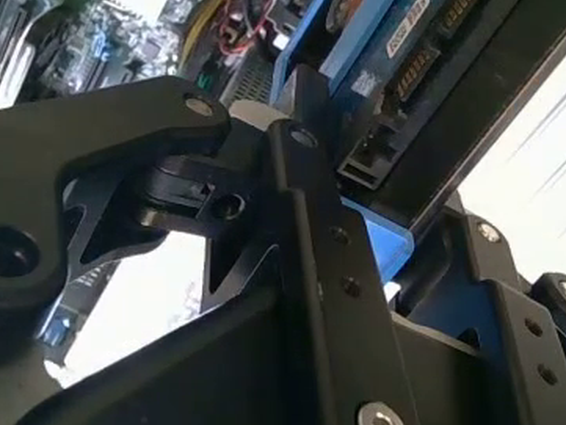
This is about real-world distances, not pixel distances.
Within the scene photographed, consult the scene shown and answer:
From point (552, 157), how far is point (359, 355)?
1.539 ft

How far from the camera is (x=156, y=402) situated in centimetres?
6.7

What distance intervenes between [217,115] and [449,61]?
4.3cm

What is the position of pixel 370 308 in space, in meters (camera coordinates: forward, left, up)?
(0.081, -0.011, -0.012)

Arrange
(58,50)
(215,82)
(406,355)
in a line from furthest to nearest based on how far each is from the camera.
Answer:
(58,50)
(215,82)
(406,355)

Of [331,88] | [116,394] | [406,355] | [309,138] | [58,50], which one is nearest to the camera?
[116,394]

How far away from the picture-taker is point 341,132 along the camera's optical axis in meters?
0.13

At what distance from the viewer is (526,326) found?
0.09 metres

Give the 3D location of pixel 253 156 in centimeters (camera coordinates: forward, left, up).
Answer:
(11.1, 0.5, 1.0)

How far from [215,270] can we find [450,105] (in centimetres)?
5.2

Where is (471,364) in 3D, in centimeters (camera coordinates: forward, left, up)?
(9.1, -2.7, -2.2)

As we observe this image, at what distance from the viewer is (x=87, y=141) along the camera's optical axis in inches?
3.47

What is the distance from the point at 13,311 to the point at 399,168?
7.5 cm

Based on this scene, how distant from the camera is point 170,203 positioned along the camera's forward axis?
0.347ft

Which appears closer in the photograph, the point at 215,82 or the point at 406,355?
the point at 406,355

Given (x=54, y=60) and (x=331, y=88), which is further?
(x=54, y=60)

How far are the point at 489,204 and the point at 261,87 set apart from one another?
247 mm

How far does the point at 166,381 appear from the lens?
6.9cm

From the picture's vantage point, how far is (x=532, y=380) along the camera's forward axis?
0.08 m

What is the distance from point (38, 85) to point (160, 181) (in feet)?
1.38

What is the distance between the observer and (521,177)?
0.50m

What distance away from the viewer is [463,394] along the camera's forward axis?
8.5cm

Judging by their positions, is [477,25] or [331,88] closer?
[477,25]
